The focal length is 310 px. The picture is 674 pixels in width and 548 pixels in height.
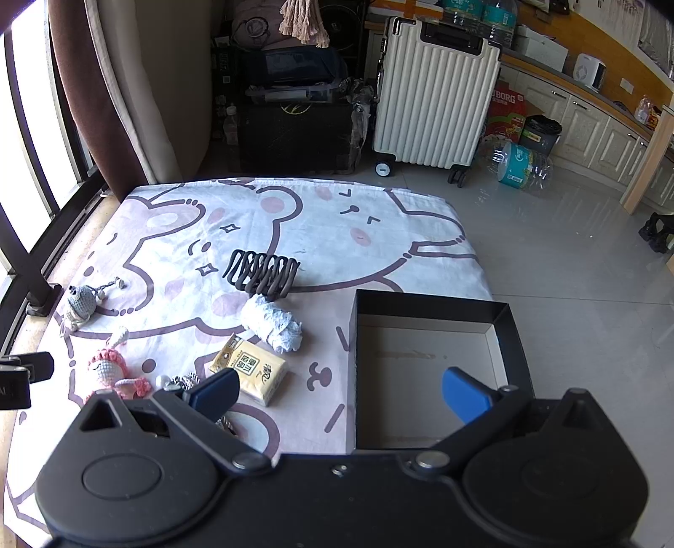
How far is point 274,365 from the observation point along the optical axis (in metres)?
0.329

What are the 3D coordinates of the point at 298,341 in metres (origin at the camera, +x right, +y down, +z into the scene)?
(-0.052, 0.055, 0.353)

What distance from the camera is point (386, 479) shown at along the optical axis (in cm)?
5.1

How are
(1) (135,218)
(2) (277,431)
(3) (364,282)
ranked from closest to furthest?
(2) (277,431) < (3) (364,282) < (1) (135,218)

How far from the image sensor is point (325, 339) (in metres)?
0.384

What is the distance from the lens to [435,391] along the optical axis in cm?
34.8

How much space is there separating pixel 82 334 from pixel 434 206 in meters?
0.668

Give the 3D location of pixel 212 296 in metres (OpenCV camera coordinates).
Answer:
(-0.182, 0.005, 0.411)

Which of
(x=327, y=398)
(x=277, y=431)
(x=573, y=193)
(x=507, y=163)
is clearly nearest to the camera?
(x=277, y=431)

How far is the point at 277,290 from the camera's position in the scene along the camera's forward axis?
383mm

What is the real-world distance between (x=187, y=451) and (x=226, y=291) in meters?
0.391

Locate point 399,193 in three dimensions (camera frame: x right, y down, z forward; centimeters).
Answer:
(11.3, -19.9, 60.5)

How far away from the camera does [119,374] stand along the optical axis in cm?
29.5

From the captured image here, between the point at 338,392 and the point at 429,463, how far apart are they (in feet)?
0.987

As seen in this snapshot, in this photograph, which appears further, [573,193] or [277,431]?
[573,193]

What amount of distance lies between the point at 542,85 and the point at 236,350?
1.698 m

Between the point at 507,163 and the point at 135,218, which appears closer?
the point at 135,218

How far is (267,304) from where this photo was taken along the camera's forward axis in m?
0.359

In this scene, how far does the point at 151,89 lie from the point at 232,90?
65.2 centimetres

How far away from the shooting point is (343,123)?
0.829 meters

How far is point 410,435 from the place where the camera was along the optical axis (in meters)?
0.313

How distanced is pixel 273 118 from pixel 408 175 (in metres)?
0.494

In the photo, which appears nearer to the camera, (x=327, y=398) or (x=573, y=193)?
(x=327, y=398)
